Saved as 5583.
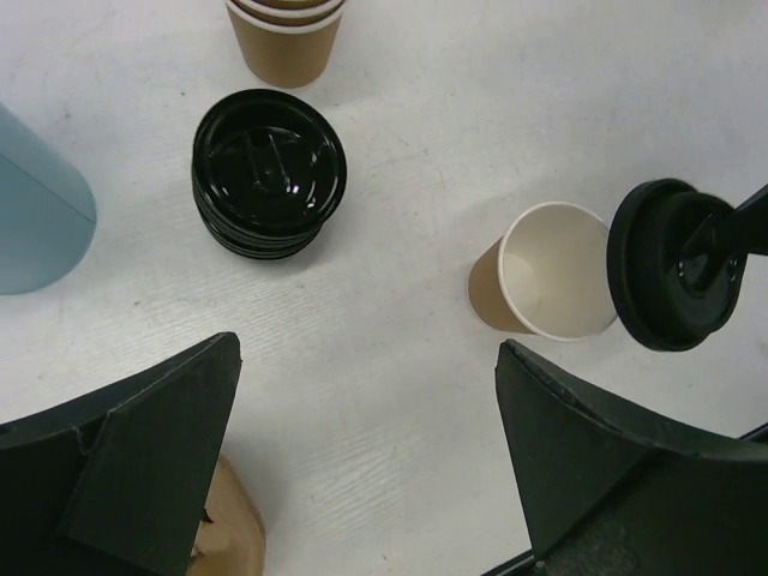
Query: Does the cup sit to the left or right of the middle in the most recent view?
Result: Right.
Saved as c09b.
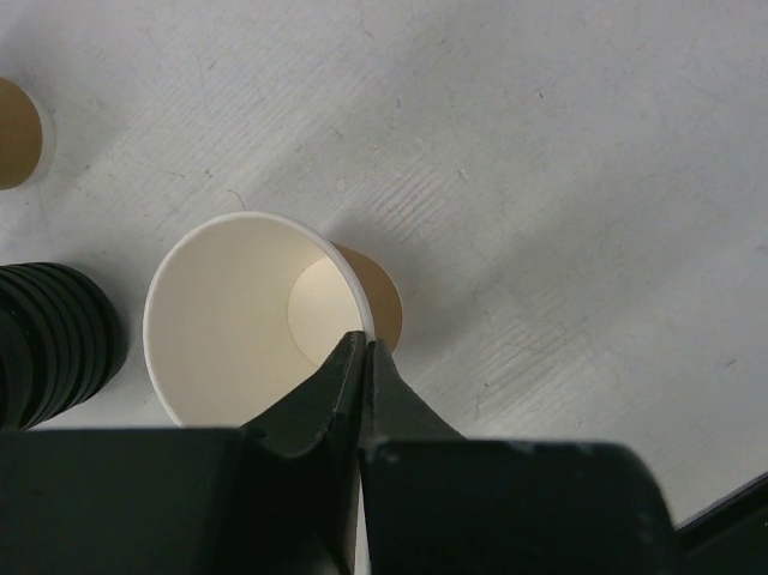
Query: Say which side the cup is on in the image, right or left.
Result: Left.
